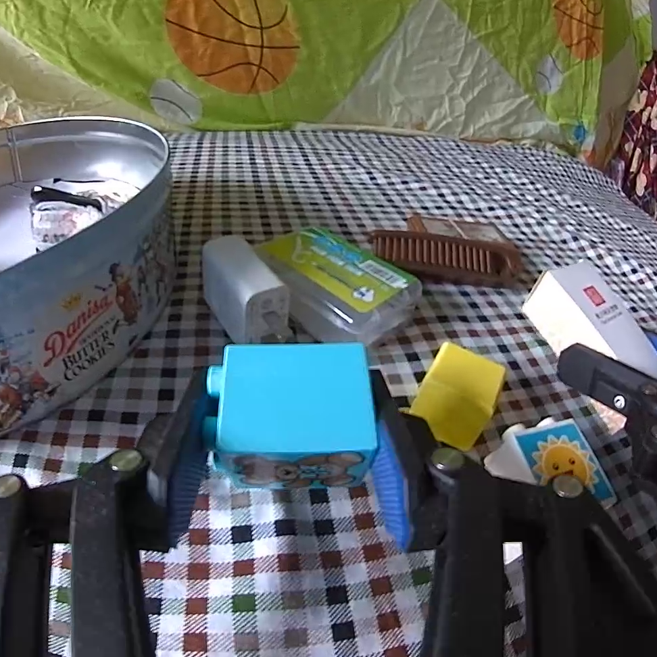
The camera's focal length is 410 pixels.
Prompt: If the camera moved only as far as the yellow block at [461, 386] is away, would it still fall short of the blue toy block at [296, 423]?
[A] no
[B] yes
Response: [A]

Prompt: To set a cup at the far right of the pair in the image, next to which object should it go, the yellow block at [461, 386] or the blue toy block at [296, 423]?
[A] the blue toy block
[B] the yellow block
Response: [B]

Prompt: Asked which side of the blue toy block at [296, 423] the yellow block at [461, 386] is on, which answer would be a lie, right or left?
[A] right
[B] left
Response: [B]

Prompt: Raising the minimum range of a depth filter until one of the blue toy block at [296, 423] or the yellow block at [461, 386] is dropped, which goes first?
[A] the blue toy block
[B] the yellow block
Response: [A]

